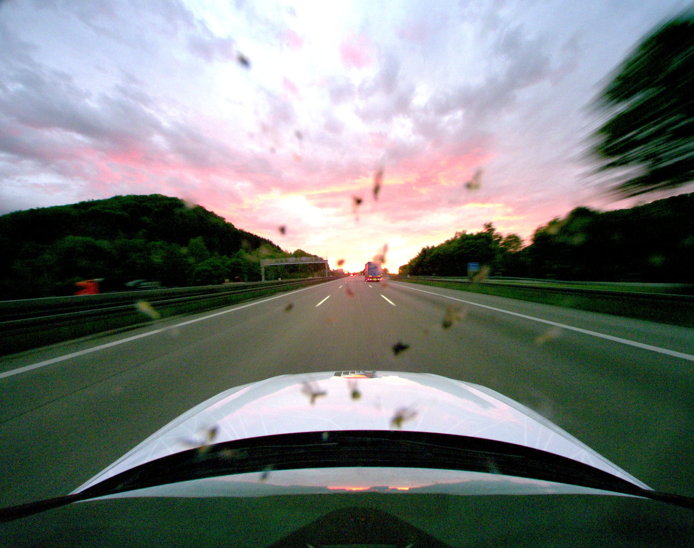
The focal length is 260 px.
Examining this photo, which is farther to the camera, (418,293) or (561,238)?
(561,238)

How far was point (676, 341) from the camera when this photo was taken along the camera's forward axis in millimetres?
5426

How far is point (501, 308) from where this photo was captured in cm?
1083

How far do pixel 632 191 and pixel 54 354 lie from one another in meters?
20.8

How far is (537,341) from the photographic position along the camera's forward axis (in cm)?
557

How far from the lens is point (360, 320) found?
853 cm

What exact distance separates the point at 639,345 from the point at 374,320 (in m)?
5.92

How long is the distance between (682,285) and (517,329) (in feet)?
34.6

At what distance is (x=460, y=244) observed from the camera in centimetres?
5993

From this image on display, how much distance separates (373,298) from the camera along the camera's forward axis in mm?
16624

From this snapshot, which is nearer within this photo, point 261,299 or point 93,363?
point 93,363

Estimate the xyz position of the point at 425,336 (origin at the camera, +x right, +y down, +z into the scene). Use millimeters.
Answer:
(1761, 1512, 6233)

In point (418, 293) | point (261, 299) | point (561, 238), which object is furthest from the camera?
point (561, 238)

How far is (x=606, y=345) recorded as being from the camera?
17.2 feet

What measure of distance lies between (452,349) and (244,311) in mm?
9374

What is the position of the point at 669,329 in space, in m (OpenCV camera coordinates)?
(7.90, 1.41, 6.46)

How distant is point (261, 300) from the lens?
16630 millimetres

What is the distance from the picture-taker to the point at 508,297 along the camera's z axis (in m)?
14.9

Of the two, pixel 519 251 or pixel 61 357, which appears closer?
pixel 61 357

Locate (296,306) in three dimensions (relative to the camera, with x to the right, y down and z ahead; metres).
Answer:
(-2.73, 1.66, 12.83)

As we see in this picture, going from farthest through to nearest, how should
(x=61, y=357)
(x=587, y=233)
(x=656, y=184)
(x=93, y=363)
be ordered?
(x=587, y=233) > (x=656, y=184) > (x=61, y=357) > (x=93, y=363)

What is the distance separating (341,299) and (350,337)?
9.91m

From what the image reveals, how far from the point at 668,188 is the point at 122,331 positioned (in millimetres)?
21043
